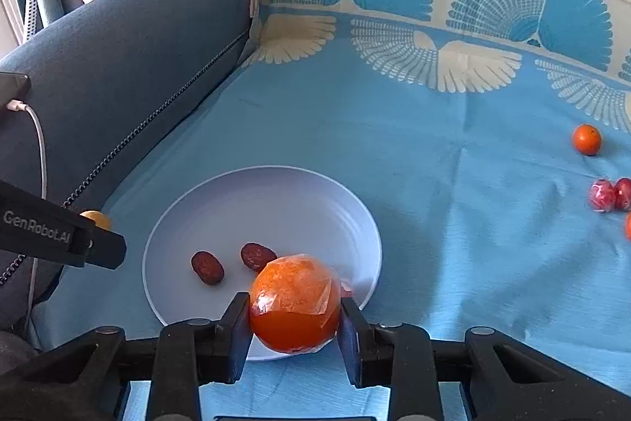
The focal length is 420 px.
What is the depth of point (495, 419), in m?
0.055
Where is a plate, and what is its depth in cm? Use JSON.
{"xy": [291, 209], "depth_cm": 38.3}
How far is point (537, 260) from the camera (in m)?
0.324
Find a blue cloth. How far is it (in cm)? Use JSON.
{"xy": [473, 187], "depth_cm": 39.7}
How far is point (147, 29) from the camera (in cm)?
44.8
